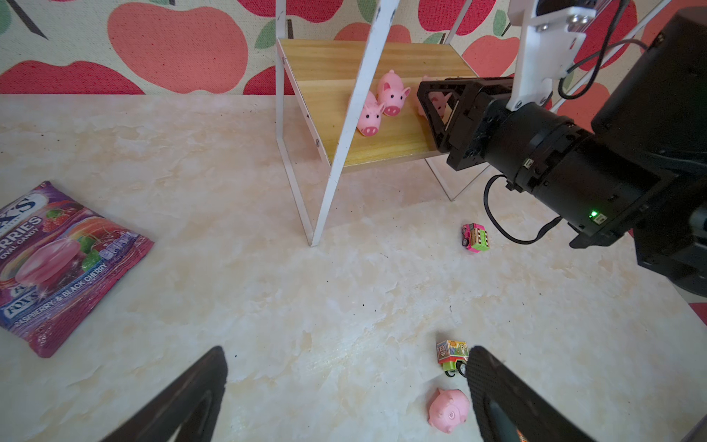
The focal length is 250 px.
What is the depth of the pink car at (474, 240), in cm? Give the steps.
Physical size ~ 4.6 cm
Edges: (473, 223), (476, 252)
Apparent size = sqrt((476 - 473)**2 + (252 - 223)**2) = 29 px
Distance = focal length * physical size / apparent size = 250 * 4.6 / 29 = 39.7 cm
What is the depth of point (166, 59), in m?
0.40
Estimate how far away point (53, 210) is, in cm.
28.2
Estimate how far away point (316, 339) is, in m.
0.31
